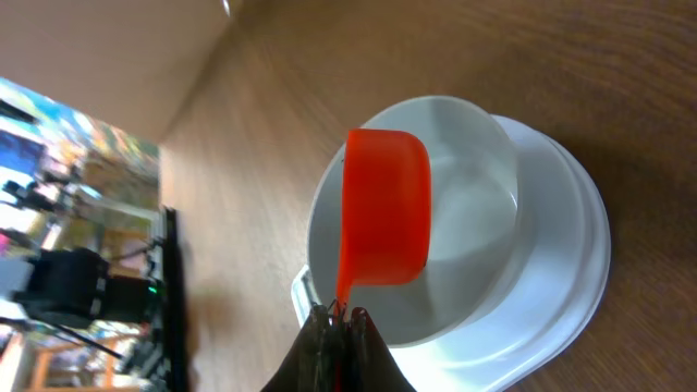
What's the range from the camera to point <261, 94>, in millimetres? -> That's 550 mm.
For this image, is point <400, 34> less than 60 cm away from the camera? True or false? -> true
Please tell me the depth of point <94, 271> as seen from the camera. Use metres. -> Its depth is about 0.441 m.
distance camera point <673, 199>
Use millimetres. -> About 162 mm from the camera.
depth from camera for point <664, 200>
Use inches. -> About 6.5 in from the camera.
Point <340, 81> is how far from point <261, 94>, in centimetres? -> My estimate is 19.8 cm.
